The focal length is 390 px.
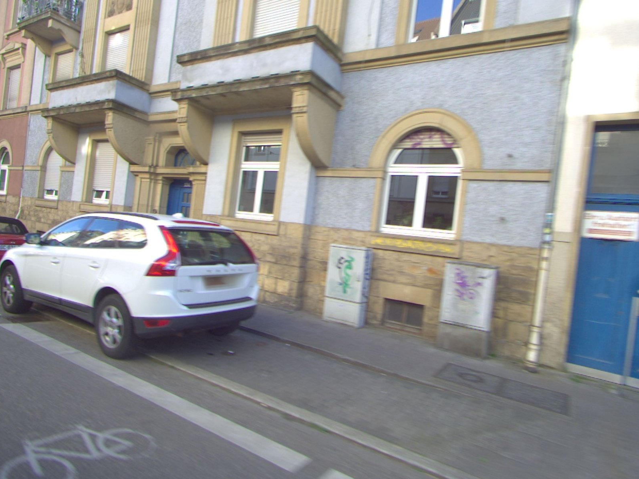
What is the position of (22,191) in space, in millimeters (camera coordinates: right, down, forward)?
(-11609, -1803, 15864)

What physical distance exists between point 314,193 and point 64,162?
1082 cm

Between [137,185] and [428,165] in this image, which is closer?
[428,165]

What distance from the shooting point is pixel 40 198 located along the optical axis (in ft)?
49.8

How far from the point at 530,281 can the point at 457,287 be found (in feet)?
3.59

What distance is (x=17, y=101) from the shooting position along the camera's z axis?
16702 millimetres

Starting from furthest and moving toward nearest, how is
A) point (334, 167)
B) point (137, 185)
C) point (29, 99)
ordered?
point (29, 99), point (137, 185), point (334, 167)

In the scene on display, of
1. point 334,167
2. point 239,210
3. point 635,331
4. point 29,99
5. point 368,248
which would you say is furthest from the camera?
point 29,99

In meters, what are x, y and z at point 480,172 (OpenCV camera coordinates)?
(2.67, -1.07, 6.49)

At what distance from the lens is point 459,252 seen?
21.6 feet

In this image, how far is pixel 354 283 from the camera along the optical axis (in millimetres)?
7163

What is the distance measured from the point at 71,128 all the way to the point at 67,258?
9.90m

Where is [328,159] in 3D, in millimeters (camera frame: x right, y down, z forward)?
(183, -1561, 8010)

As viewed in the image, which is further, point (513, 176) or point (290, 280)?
point (290, 280)

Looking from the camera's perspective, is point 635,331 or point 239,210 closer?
point 635,331

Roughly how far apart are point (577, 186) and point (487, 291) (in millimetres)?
1994

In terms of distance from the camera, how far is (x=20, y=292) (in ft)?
19.3

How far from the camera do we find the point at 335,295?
7346 millimetres

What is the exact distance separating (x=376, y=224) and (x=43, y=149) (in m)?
14.0

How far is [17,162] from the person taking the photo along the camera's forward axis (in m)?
16.3

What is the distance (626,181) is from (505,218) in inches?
269

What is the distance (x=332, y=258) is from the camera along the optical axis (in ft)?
24.5

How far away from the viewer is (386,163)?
757cm
